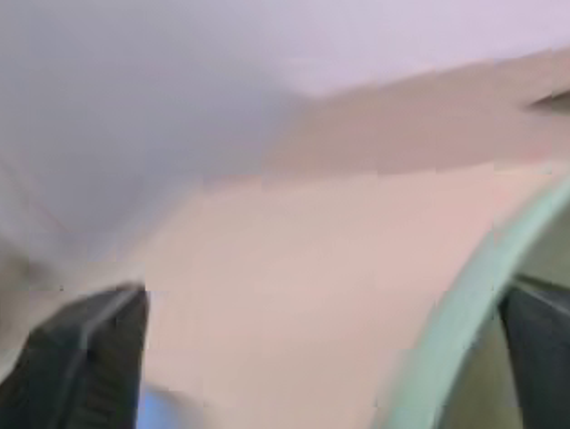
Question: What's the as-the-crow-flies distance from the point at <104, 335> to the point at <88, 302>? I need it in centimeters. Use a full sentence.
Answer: The point at <88, 302> lies at a distance from the point at <104, 335> of about 1.2 cm.

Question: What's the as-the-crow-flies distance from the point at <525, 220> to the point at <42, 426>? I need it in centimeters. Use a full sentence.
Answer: The point at <42, 426> lies at a distance from the point at <525, 220> of about 7.5 cm.

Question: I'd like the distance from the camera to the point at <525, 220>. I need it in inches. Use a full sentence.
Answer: The camera sees the point at <525, 220> at a depth of 4.2 in.

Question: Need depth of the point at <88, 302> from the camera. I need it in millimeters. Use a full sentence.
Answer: The estimated depth of the point at <88, 302> from the camera is 92 mm.

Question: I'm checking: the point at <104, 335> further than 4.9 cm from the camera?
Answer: yes

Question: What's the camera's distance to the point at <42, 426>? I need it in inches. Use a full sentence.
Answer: Relative to the camera, the point at <42, 426> sits at a depth of 2.5 in.

